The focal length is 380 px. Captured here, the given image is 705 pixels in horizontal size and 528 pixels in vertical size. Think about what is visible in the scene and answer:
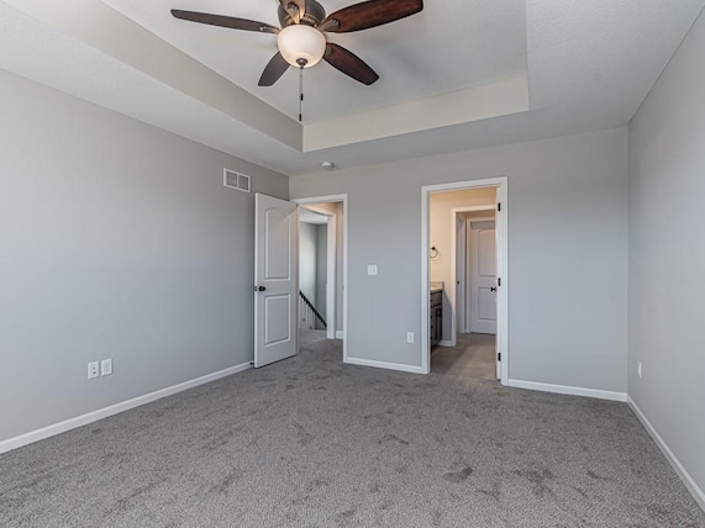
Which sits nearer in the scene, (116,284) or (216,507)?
(216,507)

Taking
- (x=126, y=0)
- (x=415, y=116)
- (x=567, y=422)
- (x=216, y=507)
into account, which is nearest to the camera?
(x=216, y=507)

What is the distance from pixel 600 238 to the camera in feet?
11.2

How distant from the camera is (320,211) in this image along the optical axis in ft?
19.7

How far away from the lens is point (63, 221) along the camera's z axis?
8.63 ft

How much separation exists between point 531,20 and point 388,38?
0.93m

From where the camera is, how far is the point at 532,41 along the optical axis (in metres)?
2.11

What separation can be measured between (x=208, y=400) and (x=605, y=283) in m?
3.65

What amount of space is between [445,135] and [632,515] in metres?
2.97

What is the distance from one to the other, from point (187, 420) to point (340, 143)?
9.31ft

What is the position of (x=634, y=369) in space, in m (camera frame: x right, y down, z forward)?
(2.28, 0.86, 3.10)

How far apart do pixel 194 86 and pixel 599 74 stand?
2791 mm

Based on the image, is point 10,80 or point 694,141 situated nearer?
point 694,141

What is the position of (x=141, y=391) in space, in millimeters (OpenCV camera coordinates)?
(-1789, 1081, 3157)

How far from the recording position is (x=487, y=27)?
2387 mm

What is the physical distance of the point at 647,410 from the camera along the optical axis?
2.73 meters

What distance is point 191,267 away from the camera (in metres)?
3.64

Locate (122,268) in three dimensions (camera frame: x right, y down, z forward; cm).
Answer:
(-186, 3, 301)

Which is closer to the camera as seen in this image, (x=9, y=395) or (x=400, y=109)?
(x=9, y=395)

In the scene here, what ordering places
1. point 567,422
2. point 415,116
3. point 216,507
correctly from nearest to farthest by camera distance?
point 216,507
point 567,422
point 415,116

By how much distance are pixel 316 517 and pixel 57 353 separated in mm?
2146

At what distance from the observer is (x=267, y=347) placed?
14.6ft

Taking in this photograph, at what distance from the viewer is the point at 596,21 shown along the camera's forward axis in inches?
77.1
